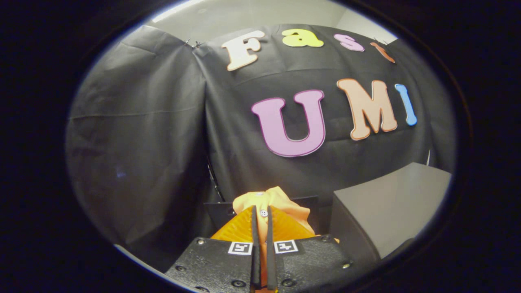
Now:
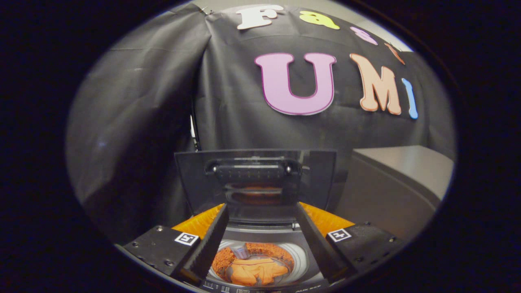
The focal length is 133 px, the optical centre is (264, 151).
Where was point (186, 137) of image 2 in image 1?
[207, 186]
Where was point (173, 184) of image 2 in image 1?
[203, 220]
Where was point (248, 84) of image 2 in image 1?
[250, 132]
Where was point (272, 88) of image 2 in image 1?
[271, 135]
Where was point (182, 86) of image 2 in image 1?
[195, 146]
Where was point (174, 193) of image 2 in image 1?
[204, 226]
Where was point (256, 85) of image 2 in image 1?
[257, 133]
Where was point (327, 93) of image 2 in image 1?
[319, 133]
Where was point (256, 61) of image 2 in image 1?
[253, 109]
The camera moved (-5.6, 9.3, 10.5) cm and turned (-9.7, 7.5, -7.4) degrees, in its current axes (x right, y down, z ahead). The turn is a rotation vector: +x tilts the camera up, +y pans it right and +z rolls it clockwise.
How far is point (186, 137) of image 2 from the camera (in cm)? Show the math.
Match in image 1: (207, 186)
Lens distortion: too large to triangulate
Estimated depth ≈ 39.4 cm
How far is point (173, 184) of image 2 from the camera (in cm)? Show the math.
Match in image 1: (203, 220)
Lens distortion: too large to triangulate
Estimated depth ≈ 34.2 cm
